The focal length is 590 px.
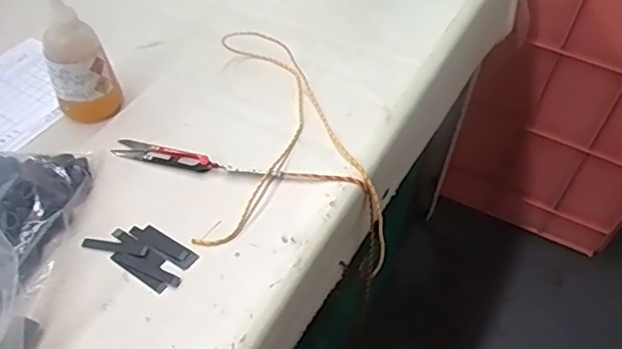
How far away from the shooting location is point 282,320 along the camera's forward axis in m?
0.507

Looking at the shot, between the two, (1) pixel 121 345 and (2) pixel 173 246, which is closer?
(1) pixel 121 345

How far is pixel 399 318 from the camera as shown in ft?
4.573

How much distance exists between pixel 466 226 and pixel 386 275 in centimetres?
24.0

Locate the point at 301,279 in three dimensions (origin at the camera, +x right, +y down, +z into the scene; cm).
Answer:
(-0.8, 9.2, 52.0)

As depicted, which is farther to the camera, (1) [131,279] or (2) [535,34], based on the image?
(2) [535,34]

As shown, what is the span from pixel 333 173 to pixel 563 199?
943 mm

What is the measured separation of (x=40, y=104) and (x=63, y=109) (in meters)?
0.057

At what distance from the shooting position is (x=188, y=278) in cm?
51.6

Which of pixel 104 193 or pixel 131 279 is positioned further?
pixel 104 193

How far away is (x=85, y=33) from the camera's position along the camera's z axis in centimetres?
59.4

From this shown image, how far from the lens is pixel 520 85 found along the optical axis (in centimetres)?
121.3

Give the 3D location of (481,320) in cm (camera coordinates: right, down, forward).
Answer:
(40.7, 34.9, 141.6)

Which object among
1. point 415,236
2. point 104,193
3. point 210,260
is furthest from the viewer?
point 415,236

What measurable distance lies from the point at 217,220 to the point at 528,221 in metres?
1.085

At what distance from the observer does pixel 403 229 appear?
1.426m

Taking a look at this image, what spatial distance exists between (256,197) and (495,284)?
103.8 cm

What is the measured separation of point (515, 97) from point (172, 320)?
0.960 meters

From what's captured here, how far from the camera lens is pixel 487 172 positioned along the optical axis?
54.86 inches

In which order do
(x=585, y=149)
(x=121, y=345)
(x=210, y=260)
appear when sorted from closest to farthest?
1. (x=121, y=345)
2. (x=210, y=260)
3. (x=585, y=149)

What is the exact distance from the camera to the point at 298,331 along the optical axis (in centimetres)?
58.4

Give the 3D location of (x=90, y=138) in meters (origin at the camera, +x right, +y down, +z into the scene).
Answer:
(-0.235, -0.038, 0.633)

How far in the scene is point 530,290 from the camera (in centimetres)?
145.5
